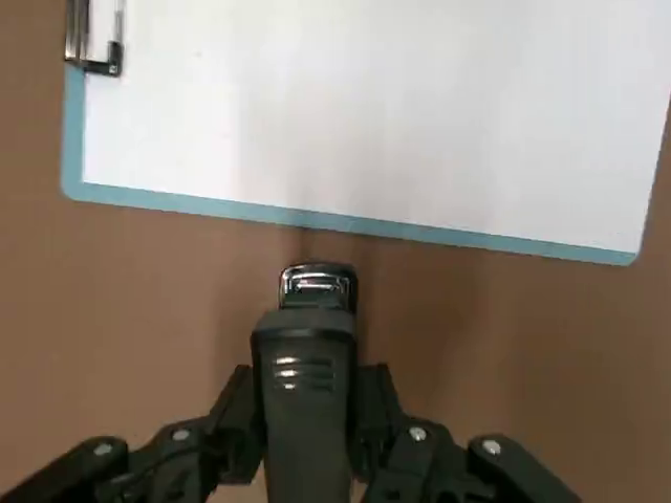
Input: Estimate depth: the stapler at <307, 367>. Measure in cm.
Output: 12 cm
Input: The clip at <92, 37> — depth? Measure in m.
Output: 0.20 m
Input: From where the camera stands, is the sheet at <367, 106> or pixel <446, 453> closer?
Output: pixel <446, 453>
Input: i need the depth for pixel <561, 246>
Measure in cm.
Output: 22 cm
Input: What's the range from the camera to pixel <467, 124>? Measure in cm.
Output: 21 cm
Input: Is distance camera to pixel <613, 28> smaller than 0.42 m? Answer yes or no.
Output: yes
